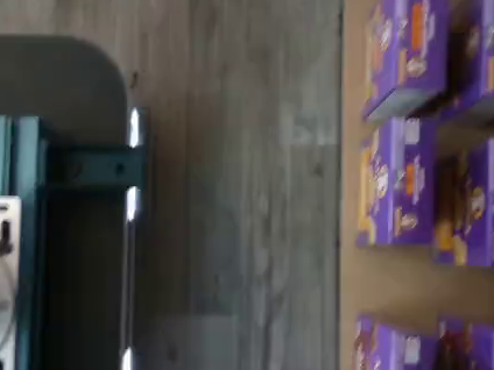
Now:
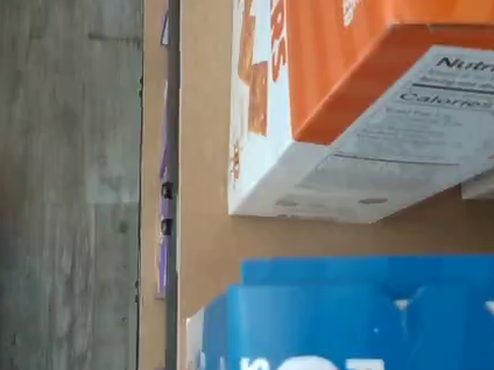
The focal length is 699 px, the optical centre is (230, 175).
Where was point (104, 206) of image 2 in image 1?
[299, 148]
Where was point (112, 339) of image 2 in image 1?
[309, 281]
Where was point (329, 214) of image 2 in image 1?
out of view
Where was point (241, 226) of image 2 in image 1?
out of view
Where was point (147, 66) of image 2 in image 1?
[350, 2]
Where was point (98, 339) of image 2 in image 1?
[295, 280]
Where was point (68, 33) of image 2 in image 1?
out of view
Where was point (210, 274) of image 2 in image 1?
out of view
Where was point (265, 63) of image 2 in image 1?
out of view
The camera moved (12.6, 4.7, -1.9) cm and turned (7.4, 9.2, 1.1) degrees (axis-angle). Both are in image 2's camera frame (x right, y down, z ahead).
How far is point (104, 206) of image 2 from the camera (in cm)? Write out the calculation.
Same point in image 1: (299, 148)
Lens distortion: small
Corrected for the turn = (299, 148) rotated by (-7.4, -9.2, -1.1) degrees = (187, 238)
Disparity in x = 187 - 104 = 83 px
Pixels from centre = 187 - 230 = -43 px
Depth = (focal length * move right - pixels from centre * move ahead) / disparity = (699 * 12.6 - (-43) * (-1.9)) / 83 = (8807.4 - 81.7) / 83 = 8725.7 / 83 = 105.1 cm
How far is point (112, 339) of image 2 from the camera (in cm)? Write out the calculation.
Same point in image 1: (309, 281)
Lens distortion: small
Corrected for the turn = (309, 281) rotated by (-7.4, -9.2, -1.1) degrees = (200, 375)
Disparity in x = 200 - 112 = 88 px
Pixels from centre = 200 - 230 = -30 px
Depth = (focal length * move right - pixels from centre * move ahead) / disparity = (699 * 12.6 - (-30) * (-1.9)) / 88 = (8807.4 - 57) / 88 = 8750.4 / 88 = 99.4 cm
